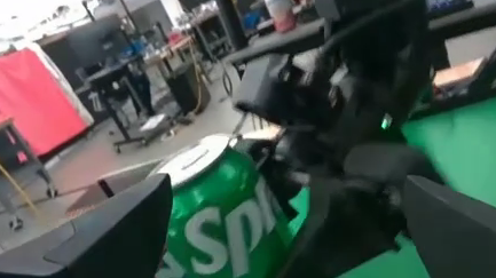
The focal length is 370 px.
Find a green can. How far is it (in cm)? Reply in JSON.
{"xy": [229, 238], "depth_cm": 18.6}
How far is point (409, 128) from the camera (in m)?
0.596
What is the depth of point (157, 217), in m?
0.094
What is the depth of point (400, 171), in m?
0.162
